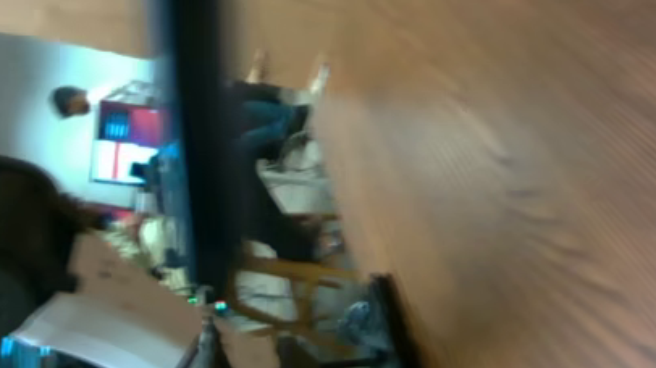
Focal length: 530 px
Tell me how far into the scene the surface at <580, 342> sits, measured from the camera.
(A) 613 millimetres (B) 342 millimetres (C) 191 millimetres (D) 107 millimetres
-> B
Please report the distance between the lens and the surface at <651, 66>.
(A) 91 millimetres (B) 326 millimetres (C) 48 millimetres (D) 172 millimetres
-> B
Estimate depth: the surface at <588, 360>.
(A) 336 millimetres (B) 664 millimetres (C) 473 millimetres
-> A
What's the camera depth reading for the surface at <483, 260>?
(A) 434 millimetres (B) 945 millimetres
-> A
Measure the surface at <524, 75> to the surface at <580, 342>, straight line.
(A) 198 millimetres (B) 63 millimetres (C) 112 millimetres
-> A
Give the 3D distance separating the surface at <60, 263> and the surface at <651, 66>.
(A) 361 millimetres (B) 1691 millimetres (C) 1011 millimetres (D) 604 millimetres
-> A
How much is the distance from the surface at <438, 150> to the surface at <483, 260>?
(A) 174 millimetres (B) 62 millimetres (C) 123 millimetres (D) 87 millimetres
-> C
